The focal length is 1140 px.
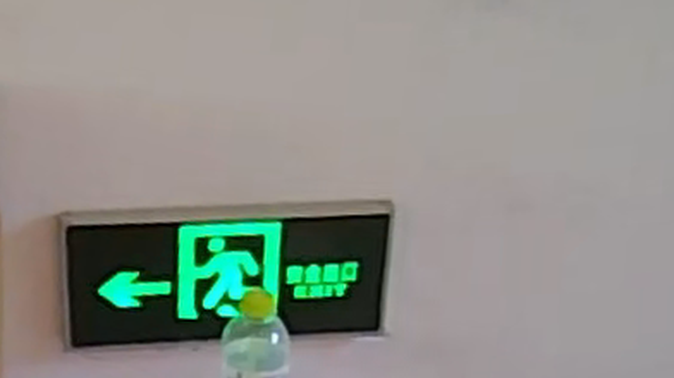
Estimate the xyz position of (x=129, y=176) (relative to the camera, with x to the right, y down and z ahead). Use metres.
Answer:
(-0.217, -0.014, 1.179)

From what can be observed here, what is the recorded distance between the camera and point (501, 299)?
1.490 metres

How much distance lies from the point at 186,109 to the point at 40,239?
0.658 ft

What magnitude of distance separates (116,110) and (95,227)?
126 millimetres

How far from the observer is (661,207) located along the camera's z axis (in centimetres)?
146.9

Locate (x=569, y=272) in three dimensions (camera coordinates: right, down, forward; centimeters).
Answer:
(29.7, 10.8, 149.0)

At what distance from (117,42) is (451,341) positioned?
0.606 m

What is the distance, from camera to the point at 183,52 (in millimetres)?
1155

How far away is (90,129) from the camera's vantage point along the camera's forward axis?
3.837 feet

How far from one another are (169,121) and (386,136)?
0.227m

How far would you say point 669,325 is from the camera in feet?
5.095

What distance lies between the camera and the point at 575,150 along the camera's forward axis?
1.436 metres

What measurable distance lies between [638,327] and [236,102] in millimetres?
683

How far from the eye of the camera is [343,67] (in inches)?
45.38

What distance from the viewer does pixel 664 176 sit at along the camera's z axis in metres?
1.455

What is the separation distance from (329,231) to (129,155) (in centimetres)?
22.4

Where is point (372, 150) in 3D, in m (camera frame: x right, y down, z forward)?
(0.036, -0.040, 1.200)

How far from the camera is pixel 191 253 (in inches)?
45.61
